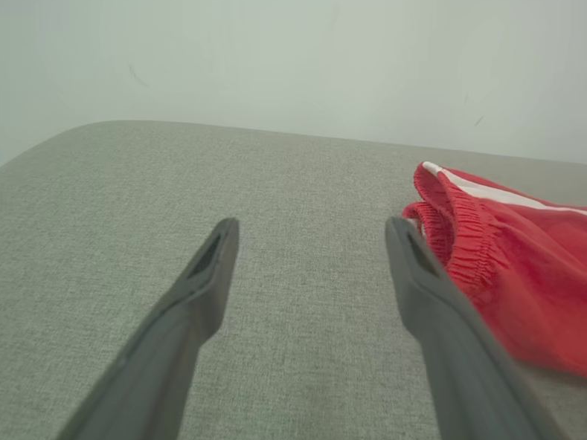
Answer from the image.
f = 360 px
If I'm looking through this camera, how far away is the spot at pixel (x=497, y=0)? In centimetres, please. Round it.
51 cm.
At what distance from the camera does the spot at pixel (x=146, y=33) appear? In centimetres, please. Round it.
57 cm.
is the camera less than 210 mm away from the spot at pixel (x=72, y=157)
No.
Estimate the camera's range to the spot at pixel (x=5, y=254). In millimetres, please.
256 mm.
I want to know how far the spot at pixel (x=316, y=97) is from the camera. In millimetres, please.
605 mm.
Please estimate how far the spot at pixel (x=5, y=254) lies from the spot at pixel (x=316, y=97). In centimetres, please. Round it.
48 cm.
